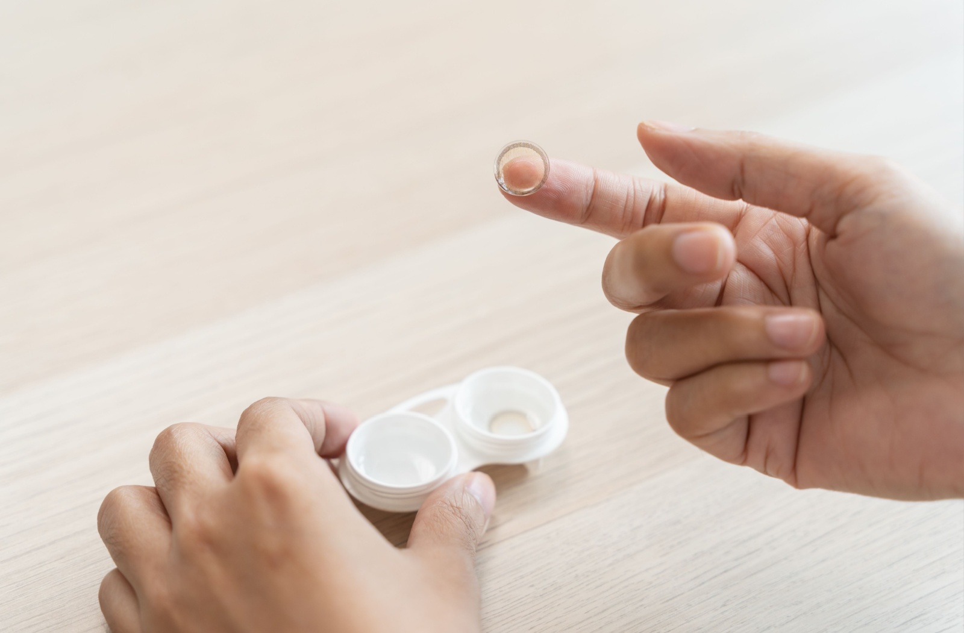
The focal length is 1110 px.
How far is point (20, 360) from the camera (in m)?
0.308
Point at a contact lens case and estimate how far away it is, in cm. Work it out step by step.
Pixel: (452, 436)
Opposite edges: (340, 477), (558, 396)
Span in pixels = √((558 - 340)² + (477 - 396)²) = 233 px
Actual span ≈ 5.9 cm
Distance = focal length · actual span / span in pixels = 1110 · 5.9 / 233 = 28.1 cm
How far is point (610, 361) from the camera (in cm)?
30.8
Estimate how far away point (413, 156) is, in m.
0.374
